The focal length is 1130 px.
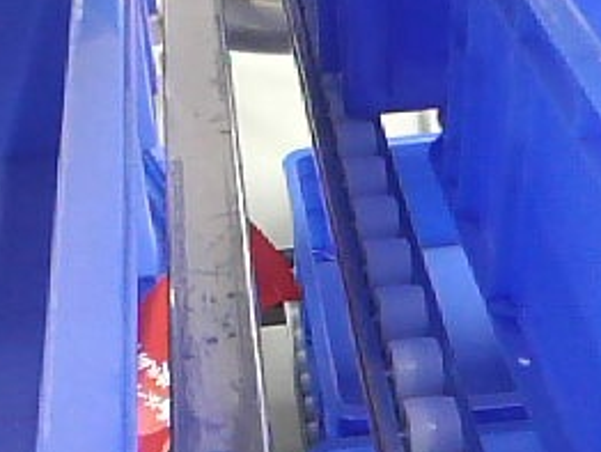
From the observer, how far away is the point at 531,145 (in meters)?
0.42

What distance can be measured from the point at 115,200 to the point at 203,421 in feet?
0.53

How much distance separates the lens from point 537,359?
18.00 inches

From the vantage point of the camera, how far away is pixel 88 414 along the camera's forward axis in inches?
8.65

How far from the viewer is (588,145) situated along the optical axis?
0.34 meters

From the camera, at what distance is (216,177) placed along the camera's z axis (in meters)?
0.57

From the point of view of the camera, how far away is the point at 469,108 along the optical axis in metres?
0.50

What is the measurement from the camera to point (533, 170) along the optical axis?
1.378 ft

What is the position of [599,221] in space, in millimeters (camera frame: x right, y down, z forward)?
(90, -1, 350)

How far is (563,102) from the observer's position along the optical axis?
369 millimetres

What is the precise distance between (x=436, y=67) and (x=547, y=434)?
0.24 m

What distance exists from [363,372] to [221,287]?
76mm

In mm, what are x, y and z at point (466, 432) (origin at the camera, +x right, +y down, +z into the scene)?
(68, 85, 468)

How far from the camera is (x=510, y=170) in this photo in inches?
17.78

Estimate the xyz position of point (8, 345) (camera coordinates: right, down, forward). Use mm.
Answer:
(-126, 52, 483)
